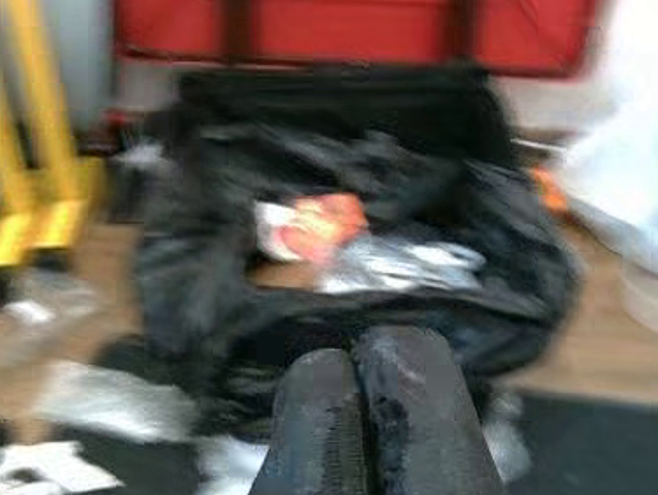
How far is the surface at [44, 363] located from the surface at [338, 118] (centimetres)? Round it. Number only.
54
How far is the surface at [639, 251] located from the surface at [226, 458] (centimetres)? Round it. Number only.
75
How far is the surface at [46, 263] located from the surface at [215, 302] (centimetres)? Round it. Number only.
44
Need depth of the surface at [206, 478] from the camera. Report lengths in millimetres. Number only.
836
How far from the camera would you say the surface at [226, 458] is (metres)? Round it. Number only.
0.83
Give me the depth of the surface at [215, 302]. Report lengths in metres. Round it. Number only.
0.79
